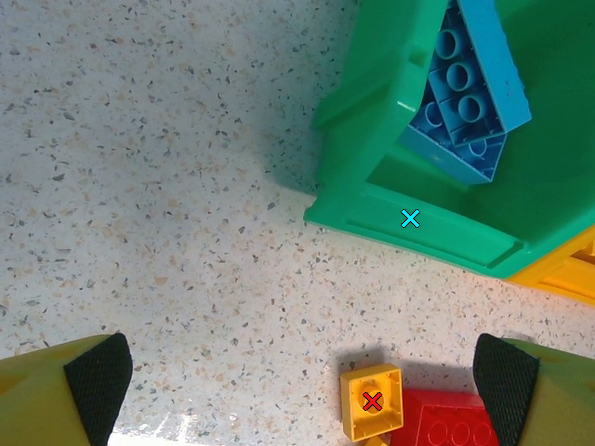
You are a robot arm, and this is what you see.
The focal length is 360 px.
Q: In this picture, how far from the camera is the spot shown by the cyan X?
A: roughly 6.4 inches
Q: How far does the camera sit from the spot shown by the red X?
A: roughly 7.4 inches
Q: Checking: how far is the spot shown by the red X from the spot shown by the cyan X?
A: roughly 3.9 inches
